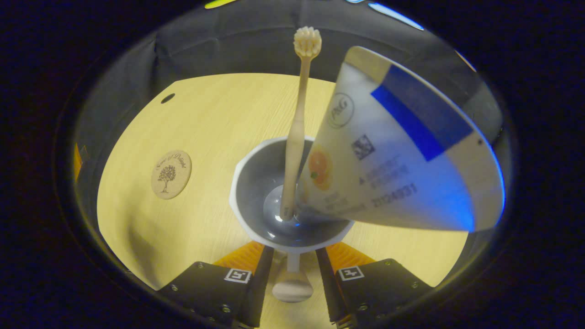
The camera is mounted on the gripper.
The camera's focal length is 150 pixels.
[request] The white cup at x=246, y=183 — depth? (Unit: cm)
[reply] 9.9 centimetres
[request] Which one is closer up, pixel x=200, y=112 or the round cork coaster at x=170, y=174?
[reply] The round cork coaster at x=170, y=174
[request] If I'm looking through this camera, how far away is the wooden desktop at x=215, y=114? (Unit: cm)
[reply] 24.0 centimetres
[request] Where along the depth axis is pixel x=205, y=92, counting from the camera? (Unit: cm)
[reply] 28.1 centimetres
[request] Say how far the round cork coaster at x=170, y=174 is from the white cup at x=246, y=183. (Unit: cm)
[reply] 17.8 centimetres
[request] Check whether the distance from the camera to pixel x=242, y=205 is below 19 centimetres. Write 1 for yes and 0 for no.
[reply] 1
